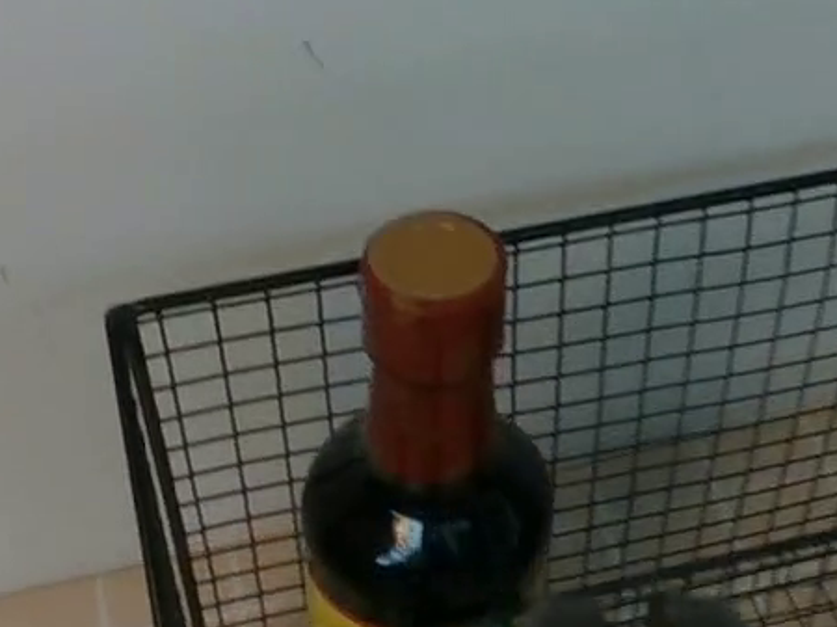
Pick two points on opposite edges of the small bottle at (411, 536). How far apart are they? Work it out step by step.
Actual span ≈ 5.9 cm
Opposite edges: (304, 542), (549, 530)
Span in pixels = √((549 − 304)² + (542 − 530)²) = 245 px
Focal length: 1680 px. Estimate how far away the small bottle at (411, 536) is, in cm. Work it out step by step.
Depth = focal length × actual span ÷ span in pixels = 1680 × 5.9 ÷ 245 = 40.5 cm
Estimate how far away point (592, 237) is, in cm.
56.3
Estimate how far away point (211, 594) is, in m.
0.632
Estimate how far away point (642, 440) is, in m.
0.664
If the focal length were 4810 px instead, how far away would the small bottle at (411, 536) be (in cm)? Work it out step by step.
Depth = focal length × actual span ÷ span in pixels = 4810 × 5.9 ÷ 245 = 115.8 cm
